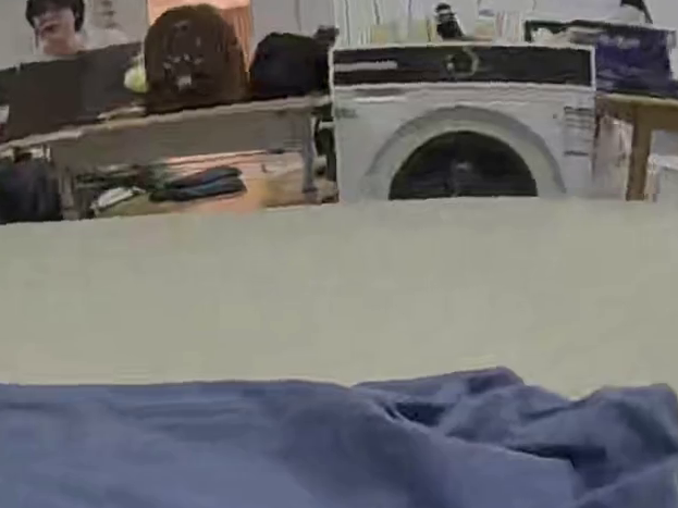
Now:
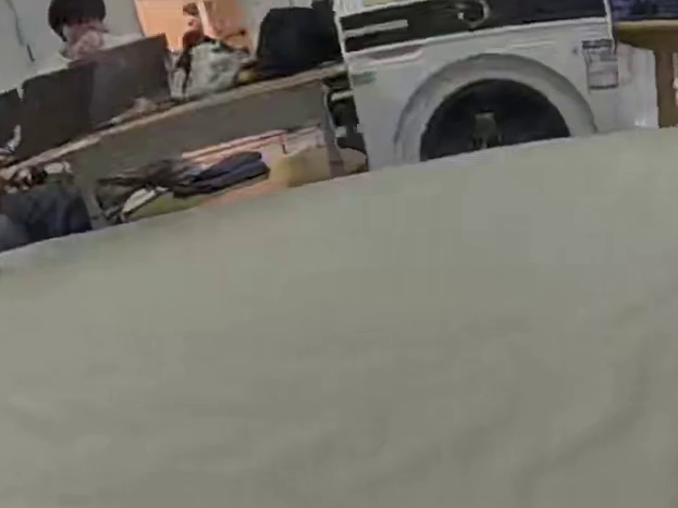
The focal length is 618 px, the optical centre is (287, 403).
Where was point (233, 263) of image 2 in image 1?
[183, 275]
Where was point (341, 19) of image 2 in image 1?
[334, 52]
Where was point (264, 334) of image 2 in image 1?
[194, 346]
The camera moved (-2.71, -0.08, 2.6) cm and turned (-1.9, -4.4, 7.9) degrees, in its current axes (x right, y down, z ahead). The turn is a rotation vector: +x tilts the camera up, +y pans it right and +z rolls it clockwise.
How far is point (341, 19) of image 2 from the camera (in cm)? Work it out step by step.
In image 1: (334, 52)
Lens distortion: too large to triangulate
Depth by eye ≈ 116.5 cm
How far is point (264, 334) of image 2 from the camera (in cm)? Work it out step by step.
In image 1: (194, 346)
Lens distortion: small
Corrected for the turn = (194, 346) rotated by (1.9, 4.4, -7.9) degrees = (233, 336)
Parallax in x = 233 - 264 = -31 px
Pixels from centre = 233 - 287 = -54 px
Depth = (focal length · move right - pixels from centre · move ahead) / parallax = (618 · (-2.71) - (-54) · 2.6) / (-31) = (-1674.78 - (-140.4)) / (-31) = -1534.38 / (-31) = 49.5 cm
